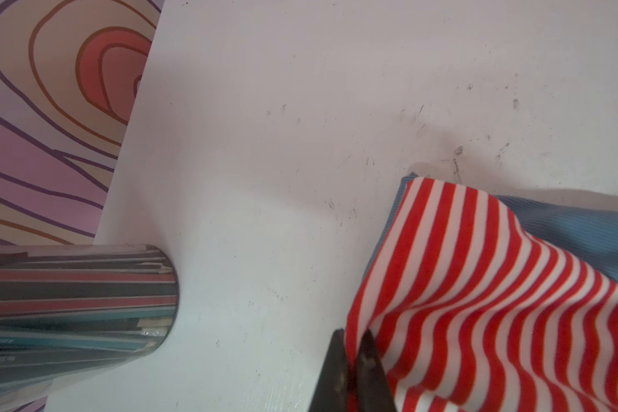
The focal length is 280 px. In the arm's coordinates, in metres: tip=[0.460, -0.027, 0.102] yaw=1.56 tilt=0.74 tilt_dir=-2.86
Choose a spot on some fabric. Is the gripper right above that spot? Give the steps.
Fabric: at (523, 351)
Going straight down, the gripper lands at: (383, 307)
Error right in the image ≈ 0.067 m
Error up in the image ≈ -0.011 m
Image right, in the arm's axes = (cos(yaw), sin(yaw)) = (cos(1.56), sin(1.56)) = (0.011, 1.000)
Image up, in the arm's axes = (-sin(yaw), cos(yaw)) = (-1.000, 0.011)
Move = error right × image right + error up × image up = 0.067 × (0.011, 1.000) + (-0.011) × (-1.000, 0.011) = (0.012, 0.067) m
New position = tip + move = (0.460, -0.027) + (0.012, 0.067) = (0.472, 0.040) m
Distance to move = √(0.012² + 0.067²) = 0.068 m
Lined up (within 0.02 m)? 0.068 ≥ 0.02, so no
